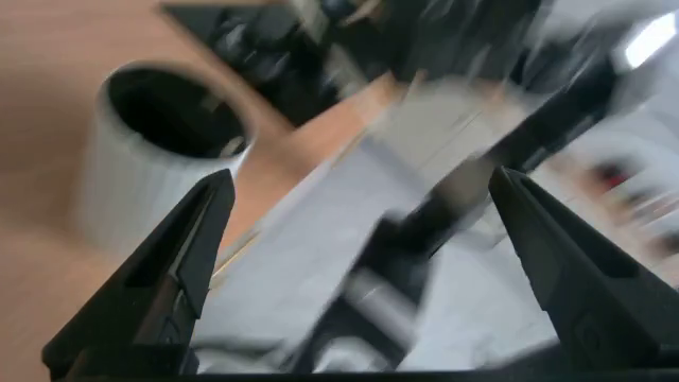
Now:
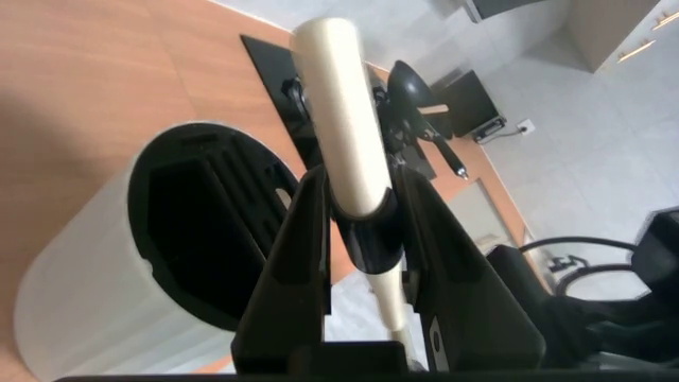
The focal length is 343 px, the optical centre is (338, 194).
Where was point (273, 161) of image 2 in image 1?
[196, 84]
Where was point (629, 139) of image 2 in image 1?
out of view
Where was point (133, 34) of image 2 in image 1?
[69, 42]
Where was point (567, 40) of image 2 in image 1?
out of view
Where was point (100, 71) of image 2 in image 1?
[60, 78]
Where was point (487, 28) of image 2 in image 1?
out of view
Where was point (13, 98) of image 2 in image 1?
[13, 115]
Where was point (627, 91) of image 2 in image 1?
out of view
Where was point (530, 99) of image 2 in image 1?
out of view
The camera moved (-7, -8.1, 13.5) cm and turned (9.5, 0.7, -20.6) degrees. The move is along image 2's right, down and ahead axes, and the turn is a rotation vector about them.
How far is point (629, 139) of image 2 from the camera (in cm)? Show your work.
Match in image 1: out of view, so can't triangulate
Depth by eye ≈ 175.6 cm
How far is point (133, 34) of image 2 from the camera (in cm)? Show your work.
Match in image 1: (69, 42)
Lens distortion: small
Without the rotation = (69, 42) rotated by (-9.5, -0.7, 20.6) degrees = (140, 26)
Parallax in y = 26 − 34 = -8 px, too small to triangulate
Depth by eye ≈ 45.0 cm
